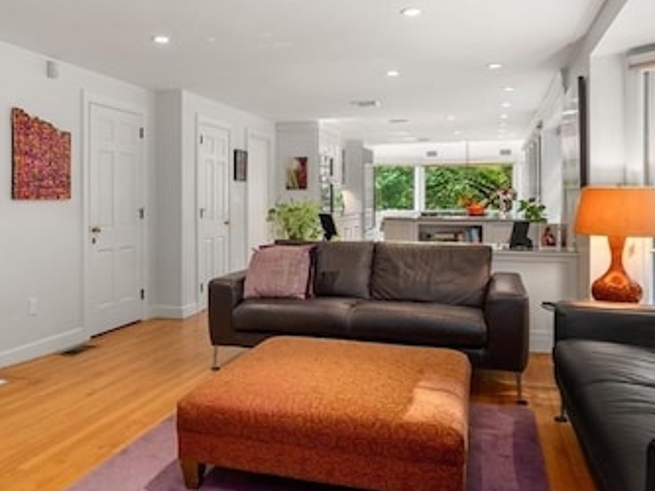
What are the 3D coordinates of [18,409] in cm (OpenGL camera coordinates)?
(-170, -90, -326)

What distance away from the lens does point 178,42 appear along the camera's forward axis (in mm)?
3949

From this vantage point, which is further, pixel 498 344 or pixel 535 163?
pixel 535 163

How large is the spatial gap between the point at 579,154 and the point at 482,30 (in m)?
1.14

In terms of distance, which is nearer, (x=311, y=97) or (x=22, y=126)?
(x=22, y=126)

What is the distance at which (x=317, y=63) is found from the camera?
15.5 feet

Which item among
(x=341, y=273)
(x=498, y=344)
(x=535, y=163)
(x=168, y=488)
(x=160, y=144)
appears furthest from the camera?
(x=535, y=163)

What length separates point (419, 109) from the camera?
24.6 ft

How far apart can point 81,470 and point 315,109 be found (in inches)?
210

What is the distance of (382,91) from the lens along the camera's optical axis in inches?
242

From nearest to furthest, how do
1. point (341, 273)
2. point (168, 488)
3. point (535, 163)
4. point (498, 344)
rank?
point (168, 488)
point (498, 344)
point (341, 273)
point (535, 163)

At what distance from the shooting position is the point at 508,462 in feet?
9.15

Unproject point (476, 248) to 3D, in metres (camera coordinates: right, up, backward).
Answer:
(1.02, -0.01, -4.31)

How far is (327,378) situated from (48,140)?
2995 millimetres

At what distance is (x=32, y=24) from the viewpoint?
11.4 ft

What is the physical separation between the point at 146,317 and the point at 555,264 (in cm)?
362

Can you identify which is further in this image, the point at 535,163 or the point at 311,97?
the point at 535,163

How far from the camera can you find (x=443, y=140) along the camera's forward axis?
11.8 m

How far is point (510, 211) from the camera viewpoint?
22.1 feet

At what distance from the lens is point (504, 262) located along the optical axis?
4.68 m

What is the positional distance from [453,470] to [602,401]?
58 centimetres

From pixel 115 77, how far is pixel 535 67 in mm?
3580

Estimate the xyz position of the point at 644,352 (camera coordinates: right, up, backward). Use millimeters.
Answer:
(1384, -461, -2842)
